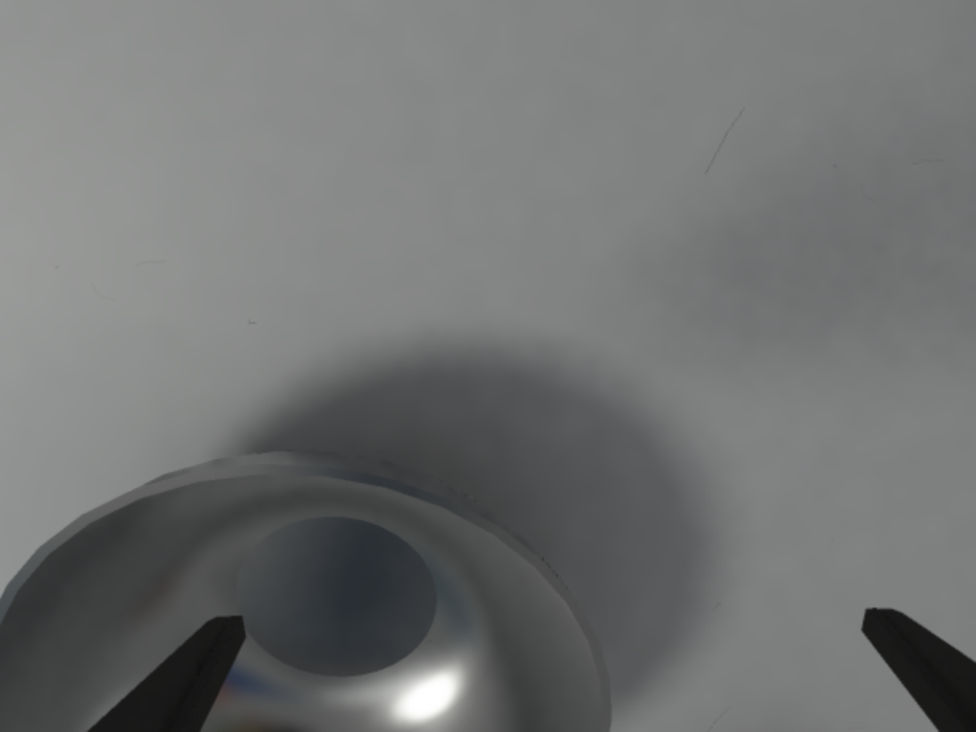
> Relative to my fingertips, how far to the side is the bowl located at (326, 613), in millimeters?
74 mm to the left.
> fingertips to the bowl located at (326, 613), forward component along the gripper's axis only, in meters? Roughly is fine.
About 0.12 m.
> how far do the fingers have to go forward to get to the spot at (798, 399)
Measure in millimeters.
About 128 mm.
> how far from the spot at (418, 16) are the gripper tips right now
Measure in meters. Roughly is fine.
About 0.17 m.
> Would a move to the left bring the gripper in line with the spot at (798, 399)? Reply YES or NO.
NO.
